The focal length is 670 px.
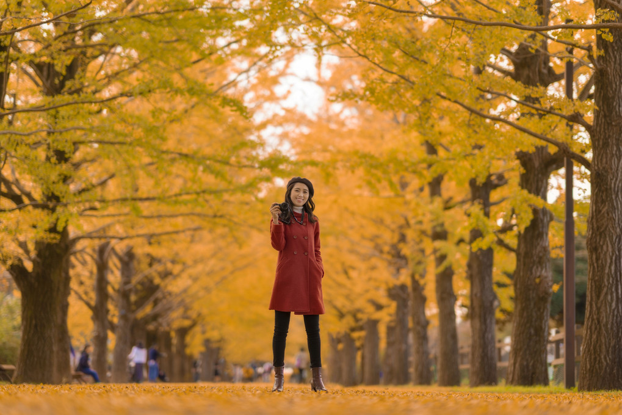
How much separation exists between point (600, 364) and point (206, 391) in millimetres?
4689

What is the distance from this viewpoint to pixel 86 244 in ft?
62.3

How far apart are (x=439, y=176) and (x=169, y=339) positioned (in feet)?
60.5

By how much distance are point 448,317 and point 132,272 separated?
37.2ft

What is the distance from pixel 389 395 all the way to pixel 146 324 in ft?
70.9

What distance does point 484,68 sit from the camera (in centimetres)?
1120

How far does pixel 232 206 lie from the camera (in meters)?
14.2

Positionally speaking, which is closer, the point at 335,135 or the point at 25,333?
the point at 25,333

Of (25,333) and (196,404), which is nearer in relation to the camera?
(196,404)

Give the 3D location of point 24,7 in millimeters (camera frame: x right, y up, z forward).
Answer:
(-3298, 2303, 7766)

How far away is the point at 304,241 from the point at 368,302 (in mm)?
19265

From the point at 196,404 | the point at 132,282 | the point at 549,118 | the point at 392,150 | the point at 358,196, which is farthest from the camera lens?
the point at 132,282

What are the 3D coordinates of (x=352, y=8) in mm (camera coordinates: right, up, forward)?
(506, 2420, 8211)

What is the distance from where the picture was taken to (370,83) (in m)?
9.71

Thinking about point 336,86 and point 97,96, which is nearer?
point 97,96

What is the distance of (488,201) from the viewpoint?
14.6 meters

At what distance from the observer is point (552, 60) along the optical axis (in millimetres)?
12391

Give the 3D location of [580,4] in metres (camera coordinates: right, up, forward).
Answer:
(3.56, 2.68, 8.91)

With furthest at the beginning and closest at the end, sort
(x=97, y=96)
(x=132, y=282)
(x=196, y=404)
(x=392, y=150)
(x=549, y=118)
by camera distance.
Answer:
1. (x=132, y=282)
2. (x=392, y=150)
3. (x=97, y=96)
4. (x=549, y=118)
5. (x=196, y=404)

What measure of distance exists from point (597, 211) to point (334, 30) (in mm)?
4383

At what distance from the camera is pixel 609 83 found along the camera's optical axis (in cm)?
830

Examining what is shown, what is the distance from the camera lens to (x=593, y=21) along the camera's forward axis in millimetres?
8023

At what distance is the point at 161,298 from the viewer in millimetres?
26812
